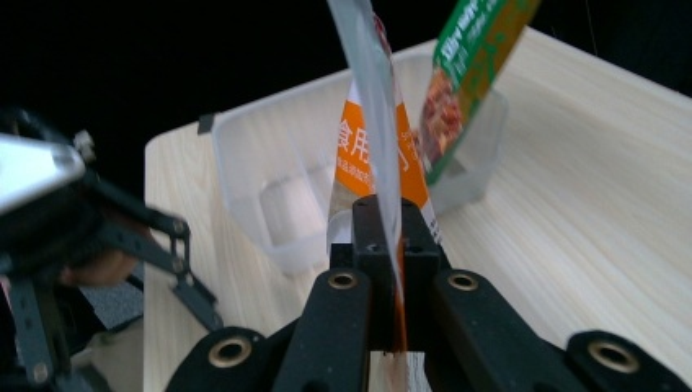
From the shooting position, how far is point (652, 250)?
10.80 inches

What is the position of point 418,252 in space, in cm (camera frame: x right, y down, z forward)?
(1.6, 1.2, 7.7)

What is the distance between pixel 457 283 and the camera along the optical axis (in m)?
0.071

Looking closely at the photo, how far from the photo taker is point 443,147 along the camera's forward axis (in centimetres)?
28.1

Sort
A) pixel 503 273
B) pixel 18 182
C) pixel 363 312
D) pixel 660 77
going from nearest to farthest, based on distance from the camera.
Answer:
pixel 363 312 → pixel 18 182 → pixel 503 273 → pixel 660 77

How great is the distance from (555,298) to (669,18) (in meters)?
1.230

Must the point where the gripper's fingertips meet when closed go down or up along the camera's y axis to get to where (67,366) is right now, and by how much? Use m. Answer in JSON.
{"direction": "down", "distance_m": 0.072}

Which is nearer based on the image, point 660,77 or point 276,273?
point 276,273

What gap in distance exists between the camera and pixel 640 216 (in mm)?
296

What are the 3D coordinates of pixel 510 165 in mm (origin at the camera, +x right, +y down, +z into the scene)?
(169, -32, 360)

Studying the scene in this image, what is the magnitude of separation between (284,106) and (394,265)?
296 millimetres

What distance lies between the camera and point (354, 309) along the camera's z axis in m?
0.062

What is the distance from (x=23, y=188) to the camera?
15.3 centimetres

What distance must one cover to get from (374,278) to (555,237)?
0.277 meters

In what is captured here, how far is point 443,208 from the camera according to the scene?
0.325 meters

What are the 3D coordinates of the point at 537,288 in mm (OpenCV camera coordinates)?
(148, 70, 270)

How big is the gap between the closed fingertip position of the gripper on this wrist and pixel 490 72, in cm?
17.4

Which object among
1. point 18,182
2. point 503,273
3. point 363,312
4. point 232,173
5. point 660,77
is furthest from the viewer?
point 660,77

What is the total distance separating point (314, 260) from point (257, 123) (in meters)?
0.145

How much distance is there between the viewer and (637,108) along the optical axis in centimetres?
38.7

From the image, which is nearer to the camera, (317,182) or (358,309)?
(358,309)

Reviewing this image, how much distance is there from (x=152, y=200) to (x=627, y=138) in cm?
51.7

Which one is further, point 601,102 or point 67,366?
point 601,102

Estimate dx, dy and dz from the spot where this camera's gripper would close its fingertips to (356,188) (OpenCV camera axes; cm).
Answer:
(-0.4, -1.2, 3.9)

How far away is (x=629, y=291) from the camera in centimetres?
25.6

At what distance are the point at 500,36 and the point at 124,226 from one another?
0.262 m

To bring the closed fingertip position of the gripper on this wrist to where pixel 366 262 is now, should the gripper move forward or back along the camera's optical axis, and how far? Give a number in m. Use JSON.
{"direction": "back", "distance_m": 0.034}
